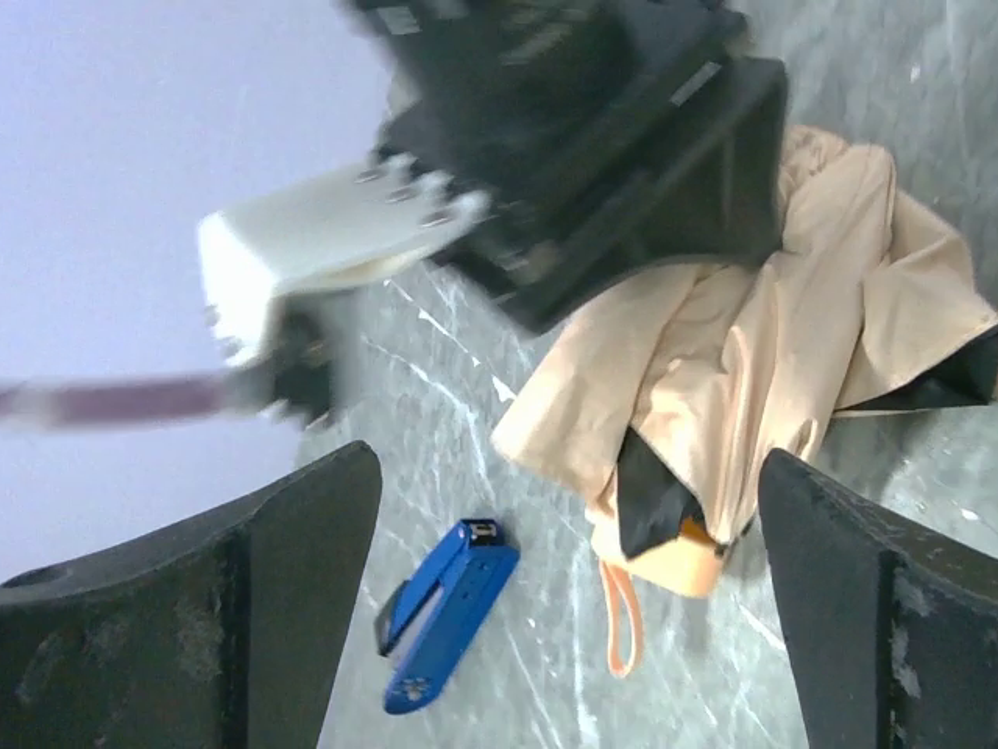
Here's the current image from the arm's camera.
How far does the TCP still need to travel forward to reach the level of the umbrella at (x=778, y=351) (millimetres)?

69 mm

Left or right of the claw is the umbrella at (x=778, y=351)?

right

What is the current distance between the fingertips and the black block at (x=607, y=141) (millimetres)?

75 mm

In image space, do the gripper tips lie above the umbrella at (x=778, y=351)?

no

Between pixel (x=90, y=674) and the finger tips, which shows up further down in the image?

pixel (x=90, y=674)

